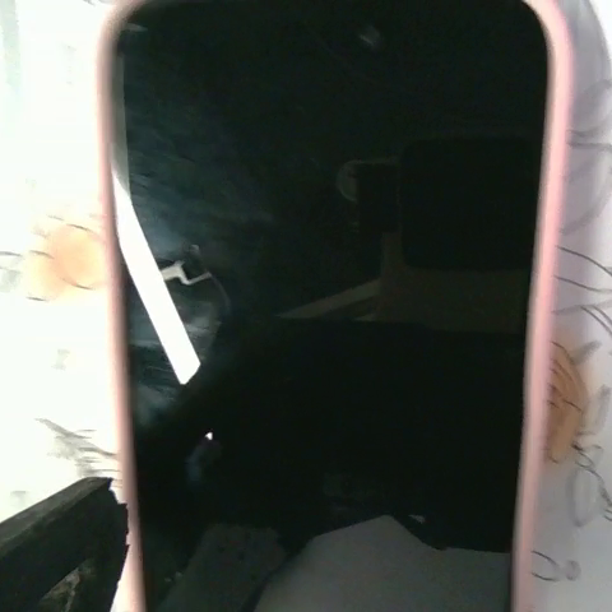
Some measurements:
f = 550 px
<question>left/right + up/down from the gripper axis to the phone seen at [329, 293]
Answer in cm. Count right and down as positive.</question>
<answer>-1.0, -3.3</answer>
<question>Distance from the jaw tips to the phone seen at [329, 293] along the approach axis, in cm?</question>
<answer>1.6</answer>
